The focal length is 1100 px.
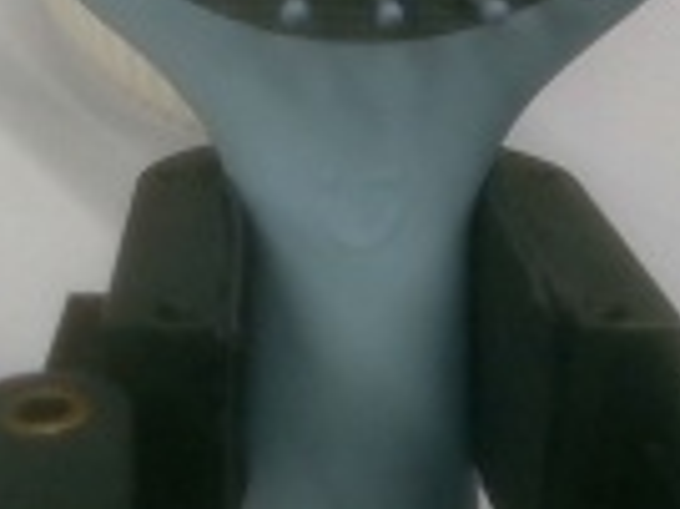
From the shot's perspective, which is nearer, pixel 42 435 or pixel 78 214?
pixel 42 435

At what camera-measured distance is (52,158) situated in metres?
0.30

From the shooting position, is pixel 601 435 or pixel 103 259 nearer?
pixel 601 435

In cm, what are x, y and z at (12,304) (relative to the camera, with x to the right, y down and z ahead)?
(-8.0, 1.2, 26.5)

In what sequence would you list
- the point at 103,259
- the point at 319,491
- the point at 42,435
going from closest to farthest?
the point at 42,435 → the point at 319,491 → the point at 103,259

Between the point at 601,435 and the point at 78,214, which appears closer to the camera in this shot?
the point at 601,435

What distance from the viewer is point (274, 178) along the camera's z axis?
9.0 centimetres

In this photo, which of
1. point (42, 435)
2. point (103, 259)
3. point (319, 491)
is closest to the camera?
point (42, 435)

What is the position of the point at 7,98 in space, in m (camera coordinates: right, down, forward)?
(-0.097, -0.045, 0.309)

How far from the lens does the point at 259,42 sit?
88 mm

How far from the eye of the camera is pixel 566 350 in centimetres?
7.7

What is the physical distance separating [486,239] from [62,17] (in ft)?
0.88

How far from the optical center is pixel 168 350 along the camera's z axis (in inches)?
2.94

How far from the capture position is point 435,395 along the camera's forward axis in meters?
0.09

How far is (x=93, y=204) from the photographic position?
0.29 meters

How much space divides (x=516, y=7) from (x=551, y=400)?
0.03 metres

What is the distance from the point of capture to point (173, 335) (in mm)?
74

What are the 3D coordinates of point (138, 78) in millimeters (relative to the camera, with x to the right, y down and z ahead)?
(-60, -52, 316)

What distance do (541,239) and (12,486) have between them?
0.04 m

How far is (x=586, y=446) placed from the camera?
0.08 meters

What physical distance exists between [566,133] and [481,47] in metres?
0.24

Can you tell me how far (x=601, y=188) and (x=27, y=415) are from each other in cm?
25.6
